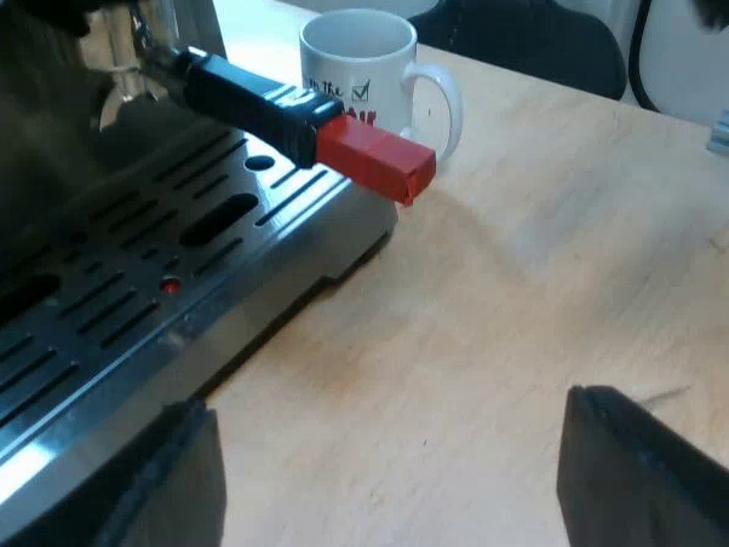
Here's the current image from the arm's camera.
Question: What distance is the spot at pixel column 661, row 397 from the camera at? Report lengths in cm. A rough figure will do.
Answer: Somewhere near 39 centimetres.

Question: What distance is there between the spot at pixel column 619, row 3 and the spot at pixel column 555, row 139? Report lengths in cm. A rough figure will do.
Answer: roughly 95 centimetres

Question: Using depth, how far is the spot at pixel column 501, row 332 from the spot at pixel column 430, row 209? Report lengths in cm. A rough figure will do.
Answer: I'd say 12 centimetres.

Question: In this image, which is closer: the spot at pixel column 194, row 57 or the spot at pixel column 501, row 332?
Answer: Pretty sure it's the spot at pixel column 194, row 57.

